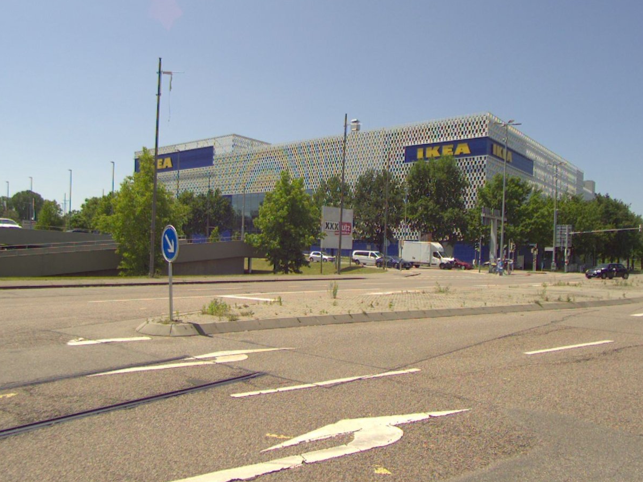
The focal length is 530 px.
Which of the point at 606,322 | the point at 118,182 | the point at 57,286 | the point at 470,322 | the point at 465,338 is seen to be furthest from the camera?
the point at 118,182

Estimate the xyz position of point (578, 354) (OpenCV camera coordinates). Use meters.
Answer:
(3.93, 1.69, 8.57)

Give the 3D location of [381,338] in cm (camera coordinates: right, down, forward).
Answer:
(99, 160, 909)

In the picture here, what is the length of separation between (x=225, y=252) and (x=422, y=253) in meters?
32.2

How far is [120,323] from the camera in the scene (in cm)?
937

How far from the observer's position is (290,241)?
41.4m

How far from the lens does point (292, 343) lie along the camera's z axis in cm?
829

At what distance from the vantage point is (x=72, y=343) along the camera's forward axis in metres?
7.39

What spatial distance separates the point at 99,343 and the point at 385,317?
646 cm

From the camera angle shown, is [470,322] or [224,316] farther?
[470,322]

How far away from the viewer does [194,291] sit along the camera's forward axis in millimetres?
17218

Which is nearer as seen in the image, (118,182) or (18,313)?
(18,313)

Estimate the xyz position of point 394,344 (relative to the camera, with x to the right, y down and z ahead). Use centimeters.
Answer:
(117, 163, 876)

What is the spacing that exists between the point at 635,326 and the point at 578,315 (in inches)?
68.3

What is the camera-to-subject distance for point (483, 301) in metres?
15.4

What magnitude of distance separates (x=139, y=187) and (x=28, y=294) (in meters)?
17.3

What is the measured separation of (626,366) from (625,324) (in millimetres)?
5527

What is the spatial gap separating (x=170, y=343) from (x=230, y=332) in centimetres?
134

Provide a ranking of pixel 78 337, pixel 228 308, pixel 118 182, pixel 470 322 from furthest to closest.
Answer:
pixel 118 182, pixel 470 322, pixel 228 308, pixel 78 337

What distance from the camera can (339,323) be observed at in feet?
34.5

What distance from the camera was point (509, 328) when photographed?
11.1 meters

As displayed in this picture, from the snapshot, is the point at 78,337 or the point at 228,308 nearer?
the point at 78,337

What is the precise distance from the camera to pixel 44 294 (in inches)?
591
